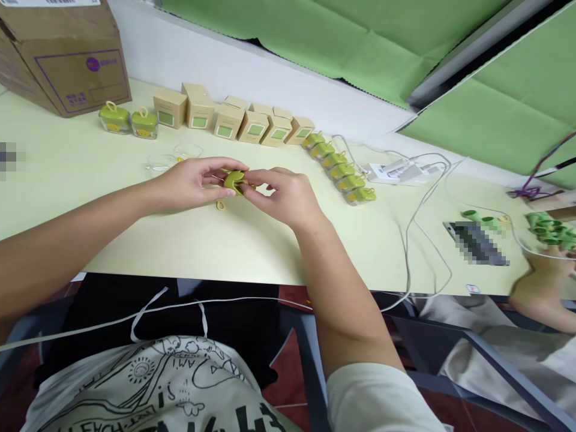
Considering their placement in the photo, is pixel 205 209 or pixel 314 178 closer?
pixel 205 209

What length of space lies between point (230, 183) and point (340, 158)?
0.351m

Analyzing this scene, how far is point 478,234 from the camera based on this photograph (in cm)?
74.9

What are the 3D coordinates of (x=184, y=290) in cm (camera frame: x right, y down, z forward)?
(-28.3, 27.3, 46.8)

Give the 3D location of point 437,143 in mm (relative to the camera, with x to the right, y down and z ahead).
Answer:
(453, -304, 757)

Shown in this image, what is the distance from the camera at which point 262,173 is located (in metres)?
0.251

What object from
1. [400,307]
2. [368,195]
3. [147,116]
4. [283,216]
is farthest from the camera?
[400,307]

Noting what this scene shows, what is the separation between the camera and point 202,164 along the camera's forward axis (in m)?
0.224

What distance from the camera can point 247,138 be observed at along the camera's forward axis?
444mm

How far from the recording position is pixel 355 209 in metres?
0.501

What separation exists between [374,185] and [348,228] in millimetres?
232

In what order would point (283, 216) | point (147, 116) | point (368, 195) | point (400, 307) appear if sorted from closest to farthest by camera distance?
point (283, 216), point (147, 116), point (368, 195), point (400, 307)

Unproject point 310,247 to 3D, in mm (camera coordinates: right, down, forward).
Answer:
(28, 57, 280)

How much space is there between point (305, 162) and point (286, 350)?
0.592 meters

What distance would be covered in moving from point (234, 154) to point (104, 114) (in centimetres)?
25.0

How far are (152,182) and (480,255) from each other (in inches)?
36.06

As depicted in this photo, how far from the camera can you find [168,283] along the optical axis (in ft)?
1.316

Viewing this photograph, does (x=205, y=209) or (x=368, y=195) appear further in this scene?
(x=368, y=195)

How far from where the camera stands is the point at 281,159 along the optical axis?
479mm

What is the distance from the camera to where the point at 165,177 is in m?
0.208

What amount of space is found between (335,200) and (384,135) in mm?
397

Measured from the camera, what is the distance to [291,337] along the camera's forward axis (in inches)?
17.44
